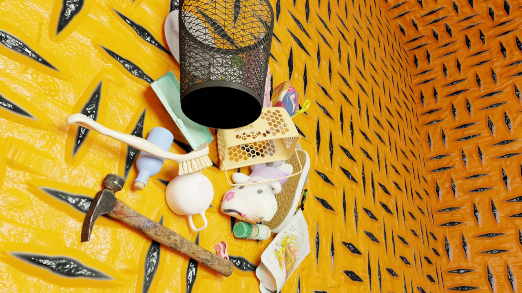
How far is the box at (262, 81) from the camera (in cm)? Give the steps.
Opposite edges: (259, 37), (257, 117)
True size across the line of sight ≈ 21.8 cm
Size in the image = sqrt((259 - 257)^2 + (117 - 37)^2) = 80 px
Focal length ≈ 370 px
Distance = focal length * true size / size in the image = 370 * 21.8 / 80 = 100.8 cm
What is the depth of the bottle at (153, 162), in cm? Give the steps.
Opposite edges: (165, 128), (137, 189)
True size across the line of sight ≈ 12.9 cm
Size in the image = sqrt((165 - 137)^2 + (189 - 128)^2) = 67 px
Distance = focal length * true size / size in the image = 370 * 12.9 / 67 = 71.2 cm
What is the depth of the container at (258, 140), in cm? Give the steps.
Opposite edges: (216, 137), (301, 137)
True size across the line of sight ≈ 19.8 cm
Size in the image = 301 - 216 = 85 px
Distance = focal length * true size / size in the image = 370 * 19.8 / 85 = 86.2 cm
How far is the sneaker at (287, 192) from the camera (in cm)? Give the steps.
Opposite edges: (303, 150), (274, 233)
True size across the line of sight ≈ 23.7 cm
Size in the image = sqrt((303 - 274)^2 + (233 - 150)^2) = 88 px
Distance = focal length * true size / size in the image = 370 * 23.7 / 88 = 99.6 cm
